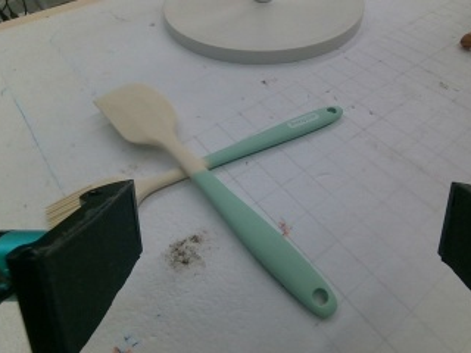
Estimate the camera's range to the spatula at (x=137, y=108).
It's 8.7 in away.
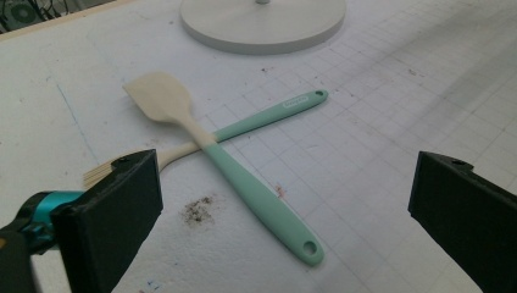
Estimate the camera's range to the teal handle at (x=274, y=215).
It's 6.3 in away.
